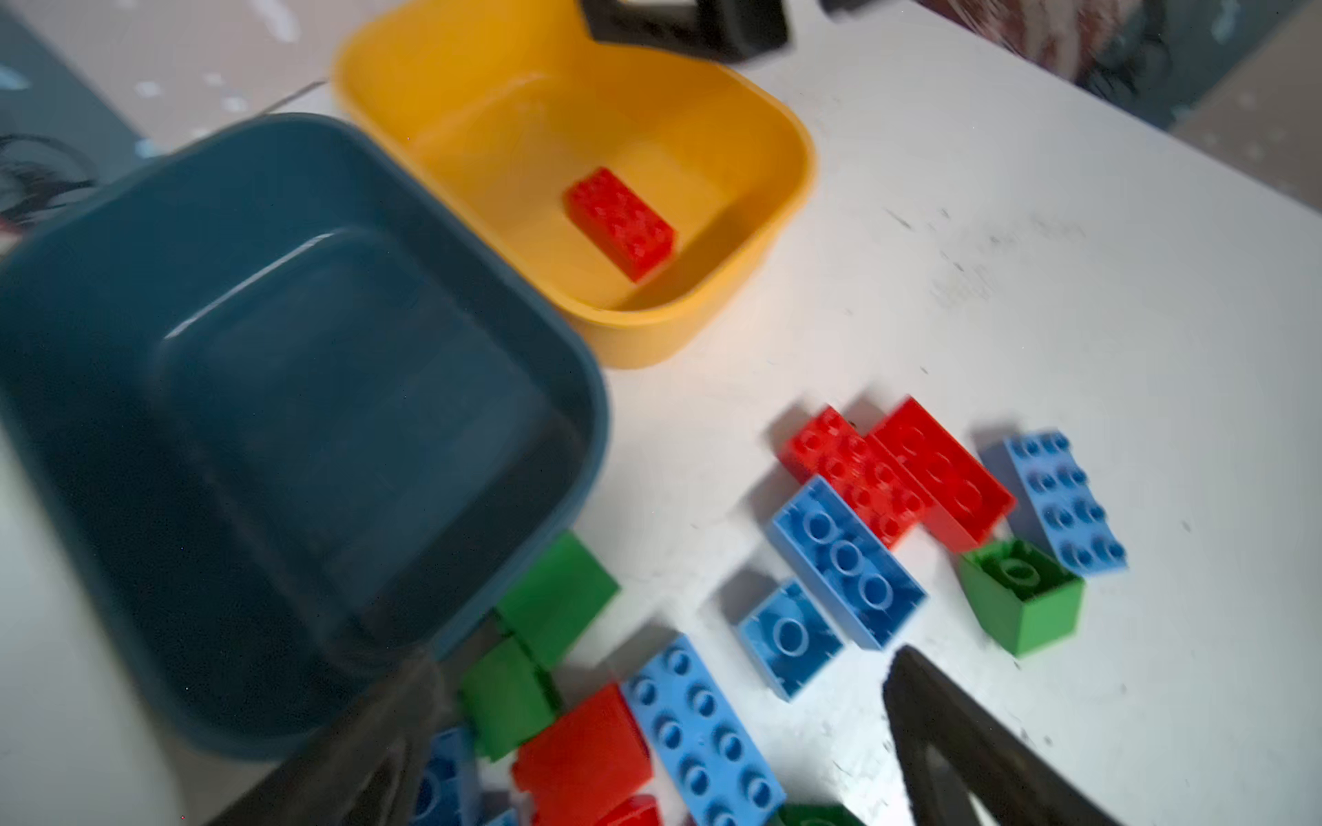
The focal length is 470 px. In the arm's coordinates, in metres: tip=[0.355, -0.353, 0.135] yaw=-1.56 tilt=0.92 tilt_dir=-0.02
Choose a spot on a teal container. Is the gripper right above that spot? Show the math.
Teal container: at (107, 321)
Where the gripper would land: (643, 660)
Offset right in the image ≈ -0.251 m
Offset up in the image ≈ 0.133 m
Image right, in the arm's axes = (cos(yaw), sin(yaw)) = (cos(-1.56), sin(-1.56)) = (0.011, -1.000)
Image up, in the arm's axes = (-sin(yaw), cos(yaw)) = (1.000, 0.011)
Move = offset right * image right + offset up * image up = -0.251 * (0.011, -1.000) + 0.133 * (1.000, 0.011) = (0.130, 0.252) m
New position = tip + move = (0.355, -0.353) + (0.130, 0.252) = (0.485, -0.101) m
Length of the move = sqrt(0.130^2 + 0.252^2) = 0.284 m
Lined up (within 0.02 m)? 0.284 >= 0.02, so no
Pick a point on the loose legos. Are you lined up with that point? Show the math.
Loose legos: at (844, 557)
Where the gripper would land: (643, 660)
Offset right in the image ≈ 0.089 m
Offset up in the image ≈ 0.038 m
Image right, in the arm's axes = (cos(yaw), sin(yaw)) = (cos(-1.56), sin(-1.56)) = (0.011, -1.000)
Image up, in the arm's axes = (-sin(yaw), cos(yaw)) = (1.000, 0.011)
Move = offset right * image right + offset up * image up = 0.089 * (0.011, -1.000) + 0.038 * (1.000, 0.011) = (0.039, -0.089) m
New position = tip + move = (0.355, -0.353) + (0.039, -0.089) = (0.394, -0.442) m
Length of the move = sqrt(0.039^2 + (-0.089)^2) = 0.097 m
Lined up (within 0.02 m)? 0.097 >= 0.02, so no
